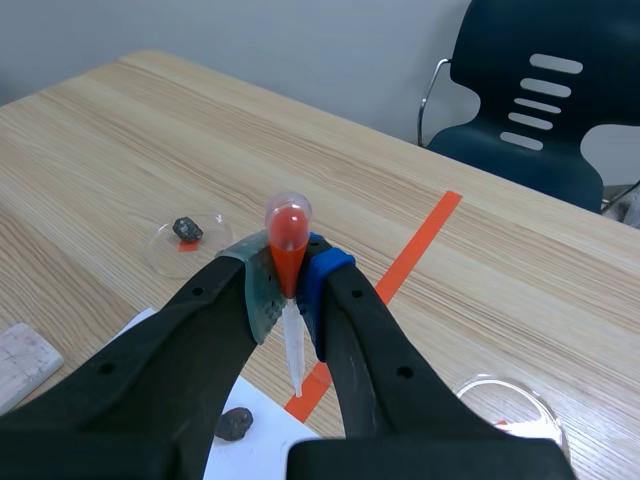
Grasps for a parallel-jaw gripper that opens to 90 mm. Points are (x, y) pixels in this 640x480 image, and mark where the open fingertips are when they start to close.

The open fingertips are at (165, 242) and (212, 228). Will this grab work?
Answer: Yes

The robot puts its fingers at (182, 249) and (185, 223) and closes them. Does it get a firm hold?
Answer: Yes

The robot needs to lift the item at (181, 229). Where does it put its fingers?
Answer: [[177, 248], [200, 223]]

